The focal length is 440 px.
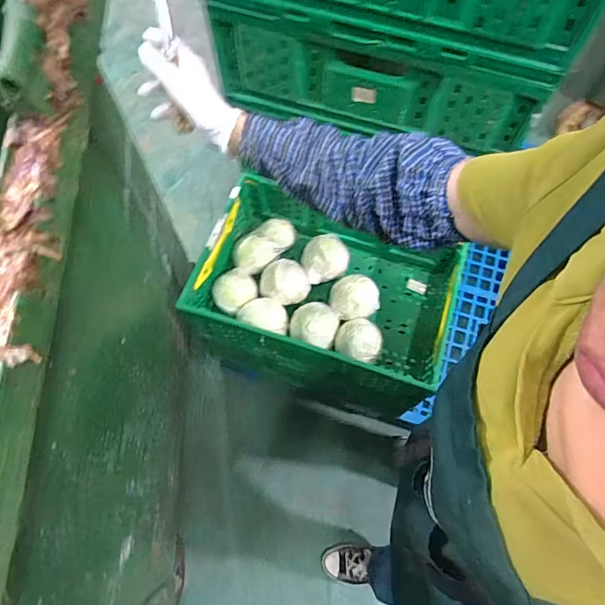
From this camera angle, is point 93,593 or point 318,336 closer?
point 93,593

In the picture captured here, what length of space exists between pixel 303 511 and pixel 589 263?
134.3 centimetres

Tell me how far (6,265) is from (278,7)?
1.904 feet

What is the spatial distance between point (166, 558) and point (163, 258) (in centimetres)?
78.6

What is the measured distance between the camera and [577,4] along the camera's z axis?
0.55m

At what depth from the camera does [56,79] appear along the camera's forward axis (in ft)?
1.72

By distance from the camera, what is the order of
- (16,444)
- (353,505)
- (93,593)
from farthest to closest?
(353,505) → (93,593) → (16,444)

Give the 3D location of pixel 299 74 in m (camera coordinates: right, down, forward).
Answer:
(-0.005, -0.430, 0.825)

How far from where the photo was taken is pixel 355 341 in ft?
3.56

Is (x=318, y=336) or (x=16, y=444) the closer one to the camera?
(x=16, y=444)

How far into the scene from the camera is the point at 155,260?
1.09 metres

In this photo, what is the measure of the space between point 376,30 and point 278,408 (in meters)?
1.12

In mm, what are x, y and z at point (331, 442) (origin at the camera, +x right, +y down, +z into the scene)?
(97, 469, 1464)

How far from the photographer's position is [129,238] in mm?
1037

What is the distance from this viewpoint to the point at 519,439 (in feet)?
0.88

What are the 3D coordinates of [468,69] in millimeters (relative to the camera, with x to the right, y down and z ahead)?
(267, -372, 685)

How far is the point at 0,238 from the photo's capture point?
46.1 centimetres

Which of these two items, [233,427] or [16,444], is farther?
[233,427]

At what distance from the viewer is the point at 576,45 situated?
0.59 meters

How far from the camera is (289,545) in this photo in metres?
1.35

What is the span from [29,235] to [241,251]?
73.8 centimetres

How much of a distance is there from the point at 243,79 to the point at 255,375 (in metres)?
0.88

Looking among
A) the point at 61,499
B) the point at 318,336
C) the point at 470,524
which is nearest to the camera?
the point at 470,524
